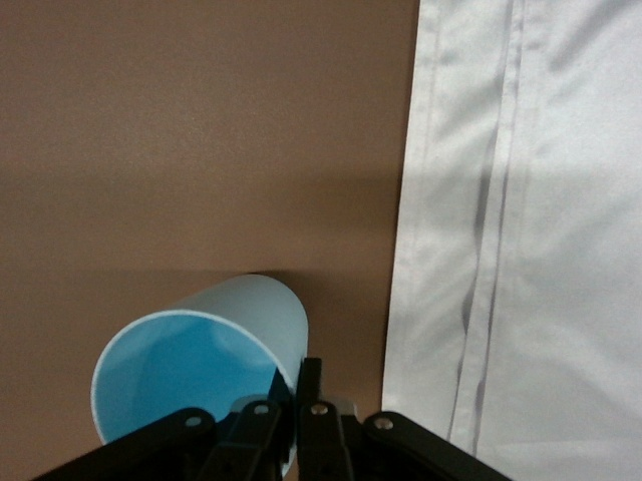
Input: Say the depth of the surface at (172, 243). In centimeters, please. Reply in plain English.
Output: Measured from the camera, the surface at (172, 243) is 20.9 centimeters away.
Input: How far is the blue cup seen at (201, 372) from where the picture was taken (centimeters)? Reply in plain English.
Output: The z-distance from the camera to the blue cup seen at (201, 372) is 19.7 centimeters.
